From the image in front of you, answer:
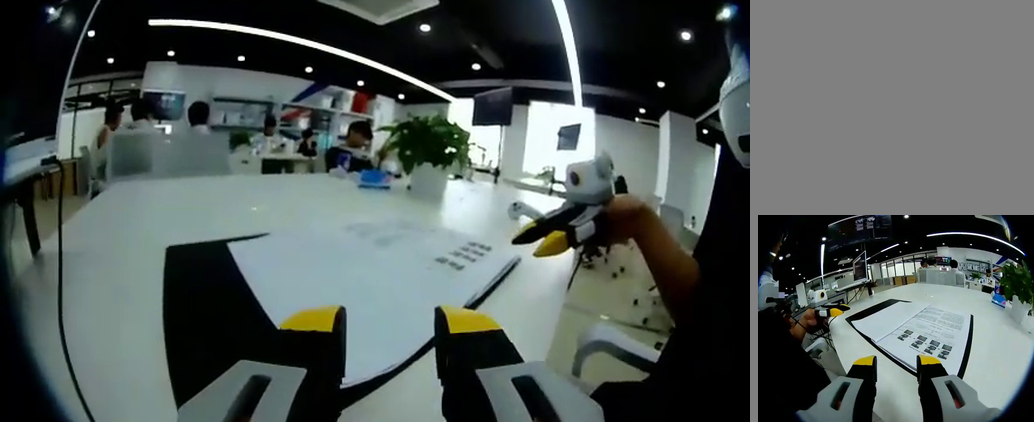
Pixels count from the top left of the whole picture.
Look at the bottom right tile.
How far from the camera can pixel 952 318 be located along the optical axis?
260 mm

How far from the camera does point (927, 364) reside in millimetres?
84

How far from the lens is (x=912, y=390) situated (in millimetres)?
108

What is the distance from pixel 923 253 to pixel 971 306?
5957 millimetres

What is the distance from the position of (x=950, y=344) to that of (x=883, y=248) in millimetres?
5518

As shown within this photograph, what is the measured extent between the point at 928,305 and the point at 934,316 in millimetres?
114

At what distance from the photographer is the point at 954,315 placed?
0.907ft

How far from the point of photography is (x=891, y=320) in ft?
1.038

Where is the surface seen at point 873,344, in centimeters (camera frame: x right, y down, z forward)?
(-6.1, 7.1, 22.7)

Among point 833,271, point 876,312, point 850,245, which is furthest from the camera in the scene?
point 833,271

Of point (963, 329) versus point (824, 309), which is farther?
point (824, 309)

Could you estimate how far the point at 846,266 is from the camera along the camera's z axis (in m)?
4.723

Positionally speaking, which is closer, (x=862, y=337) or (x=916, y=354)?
(x=916, y=354)

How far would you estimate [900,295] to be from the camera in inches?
26.04

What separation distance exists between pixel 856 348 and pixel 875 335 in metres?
0.064

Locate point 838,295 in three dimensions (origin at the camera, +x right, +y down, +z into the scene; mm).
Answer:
(-1169, -431, 1521)

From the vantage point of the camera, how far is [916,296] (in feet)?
1.945
